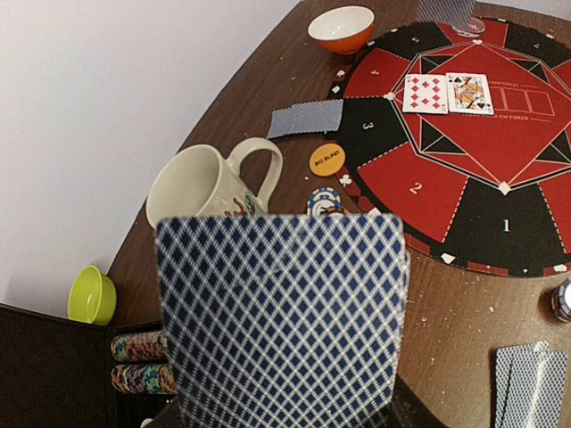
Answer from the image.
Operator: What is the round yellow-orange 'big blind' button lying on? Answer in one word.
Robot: Table
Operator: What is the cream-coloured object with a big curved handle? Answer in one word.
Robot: Mug
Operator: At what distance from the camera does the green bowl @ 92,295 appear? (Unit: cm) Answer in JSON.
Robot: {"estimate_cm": 43.4}
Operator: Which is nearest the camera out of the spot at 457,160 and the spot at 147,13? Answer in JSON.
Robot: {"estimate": "spot at 457,160"}
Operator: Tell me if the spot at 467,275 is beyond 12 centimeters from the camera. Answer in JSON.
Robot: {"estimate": true}
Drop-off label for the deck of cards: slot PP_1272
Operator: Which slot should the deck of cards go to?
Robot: The deck of cards should go to slot PP_1272.
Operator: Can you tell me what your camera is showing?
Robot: A wooden table set up for poker, with a round red and black playing mat, playing cards, chips, a mug and bowls, and a blue-and-white checked card back close to the camera.
